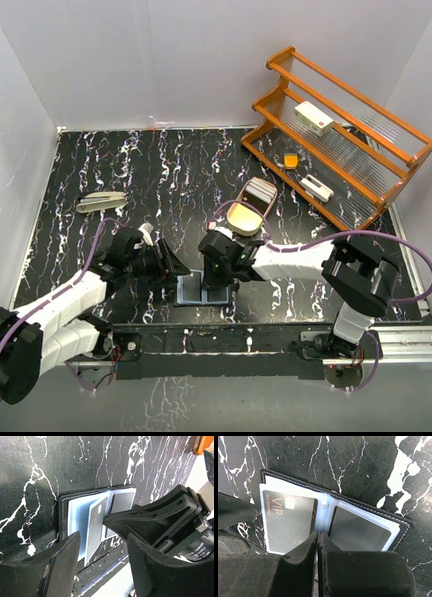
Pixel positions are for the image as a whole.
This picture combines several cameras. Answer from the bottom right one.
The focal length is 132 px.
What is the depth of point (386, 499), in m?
0.108
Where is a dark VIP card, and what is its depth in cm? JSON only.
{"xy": [290, 523], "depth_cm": 14.8}
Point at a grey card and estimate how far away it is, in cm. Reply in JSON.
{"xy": [361, 530], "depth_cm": 11.8}
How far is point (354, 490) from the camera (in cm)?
11.6
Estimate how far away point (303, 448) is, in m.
0.118
